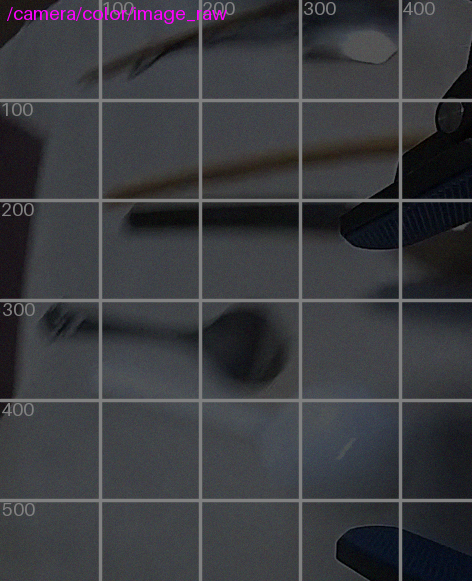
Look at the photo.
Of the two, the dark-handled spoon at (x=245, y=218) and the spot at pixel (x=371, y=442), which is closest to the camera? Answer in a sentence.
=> Out of the dark-handled spoon at (x=245, y=218) and the spot at pixel (x=371, y=442), closest to the camera is the spot at pixel (x=371, y=442).
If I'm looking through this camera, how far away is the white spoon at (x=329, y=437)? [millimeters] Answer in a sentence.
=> Looking through the camera, the white spoon at (x=329, y=437) is about 148 mm away.
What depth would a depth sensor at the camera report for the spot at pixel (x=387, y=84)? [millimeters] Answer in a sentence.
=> Relative to the camera, the spot at pixel (x=387, y=84) sits at a depth of 175 mm.
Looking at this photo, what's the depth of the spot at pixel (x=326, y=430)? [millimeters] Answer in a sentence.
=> The spot at pixel (x=326, y=430) appears at a camera distance of 149 mm.
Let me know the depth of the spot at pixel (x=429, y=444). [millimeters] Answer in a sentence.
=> The spot at pixel (x=429, y=444) appears at a camera distance of 131 mm.
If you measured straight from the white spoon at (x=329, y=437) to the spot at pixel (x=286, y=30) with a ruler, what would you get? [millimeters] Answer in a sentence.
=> As the crow flies, the white spoon at (x=329, y=437) to the spot at pixel (x=286, y=30) is 173 mm.
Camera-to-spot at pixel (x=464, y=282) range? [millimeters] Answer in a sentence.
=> From the lens, the spot at pixel (x=464, y=282) is about 140 mm away.
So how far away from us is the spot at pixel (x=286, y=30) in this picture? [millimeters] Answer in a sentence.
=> The estimated depth of the spot at pixel (x=286, y=30) from the camera is 210 mm.
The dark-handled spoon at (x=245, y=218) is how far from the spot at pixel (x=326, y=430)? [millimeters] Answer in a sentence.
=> The direct distance between the spot at pixel (x=326, y=430) and the dark-handled spoon at (x=245, y=218) works out to 84 mm.
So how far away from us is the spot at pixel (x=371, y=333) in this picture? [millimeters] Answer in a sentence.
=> From the lens, the spot at pixel (x=371, y=333) is about 151 mm away.
